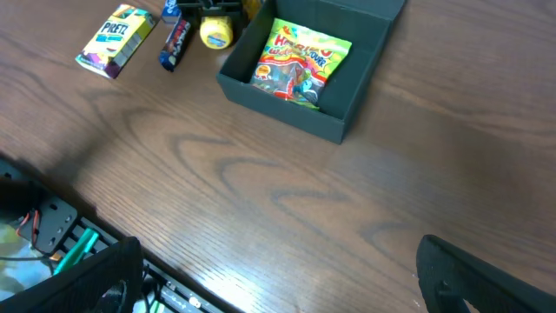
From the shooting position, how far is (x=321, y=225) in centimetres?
39.4

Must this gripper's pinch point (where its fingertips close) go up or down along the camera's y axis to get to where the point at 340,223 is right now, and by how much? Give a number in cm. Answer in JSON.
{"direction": "down", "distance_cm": 6.1}

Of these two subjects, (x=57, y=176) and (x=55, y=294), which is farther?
(x=57, y=176)

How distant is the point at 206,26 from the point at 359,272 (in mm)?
452

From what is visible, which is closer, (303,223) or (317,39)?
(303,223)

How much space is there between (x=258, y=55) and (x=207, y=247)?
1.064 ft

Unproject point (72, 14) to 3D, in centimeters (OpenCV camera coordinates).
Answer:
(-44.1, -30.6, 60.7)

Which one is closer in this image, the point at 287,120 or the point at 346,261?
the point at 346,261

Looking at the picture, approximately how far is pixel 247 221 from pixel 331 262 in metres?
0.13

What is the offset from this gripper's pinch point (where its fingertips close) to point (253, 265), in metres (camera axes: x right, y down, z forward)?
(-0.030, 0.117, 0.293)

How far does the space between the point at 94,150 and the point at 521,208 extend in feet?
2.14

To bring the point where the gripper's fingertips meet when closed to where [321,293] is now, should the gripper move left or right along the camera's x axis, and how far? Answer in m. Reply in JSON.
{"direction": "right", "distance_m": 0.060}

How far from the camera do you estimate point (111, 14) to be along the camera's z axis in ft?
1.94

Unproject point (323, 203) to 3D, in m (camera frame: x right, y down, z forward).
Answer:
(0.069, 0.070, 0.404)

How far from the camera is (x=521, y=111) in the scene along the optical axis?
413mm

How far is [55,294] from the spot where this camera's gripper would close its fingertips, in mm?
59

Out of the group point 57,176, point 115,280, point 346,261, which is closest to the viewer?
point 115,280

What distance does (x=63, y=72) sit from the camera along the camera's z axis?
21.76 inches

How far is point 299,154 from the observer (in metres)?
0.43

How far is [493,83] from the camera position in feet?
1.42

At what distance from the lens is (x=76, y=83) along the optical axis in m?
0.54

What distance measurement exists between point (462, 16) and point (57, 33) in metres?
0.79

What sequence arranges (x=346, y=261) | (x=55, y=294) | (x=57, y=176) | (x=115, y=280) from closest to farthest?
(x=55, y=294), (x=115, y=280), (x=346, y=261), (x=57, y=176)

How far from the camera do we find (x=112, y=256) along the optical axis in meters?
0.08

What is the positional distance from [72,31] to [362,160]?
64.2 centimetres

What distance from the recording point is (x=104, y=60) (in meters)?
0.51

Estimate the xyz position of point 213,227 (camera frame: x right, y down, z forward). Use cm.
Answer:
(-9.1, 10.6, 41.2)
